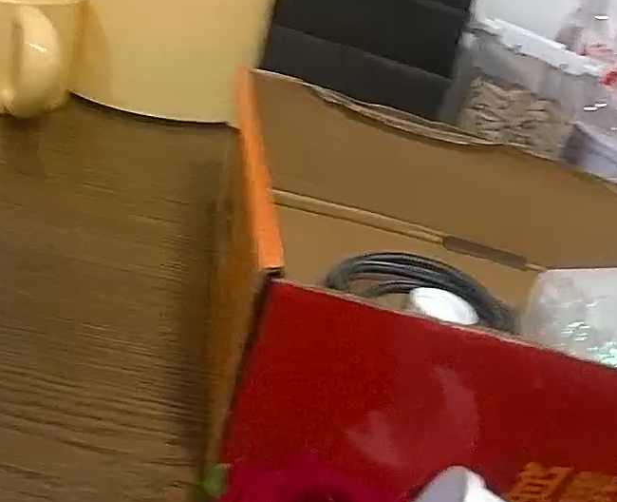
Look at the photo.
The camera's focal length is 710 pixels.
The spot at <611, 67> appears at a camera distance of 671 mm.
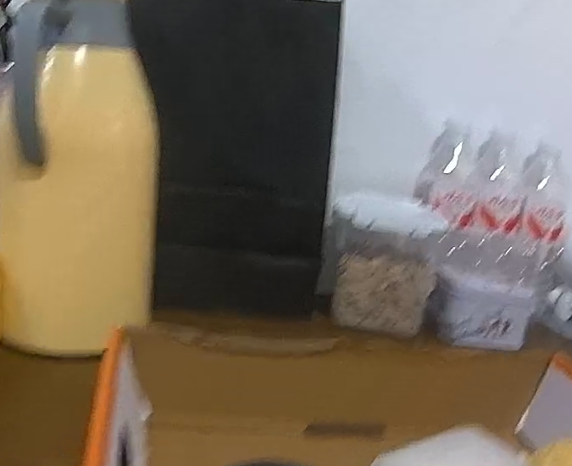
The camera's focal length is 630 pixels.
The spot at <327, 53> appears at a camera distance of 606 mm.
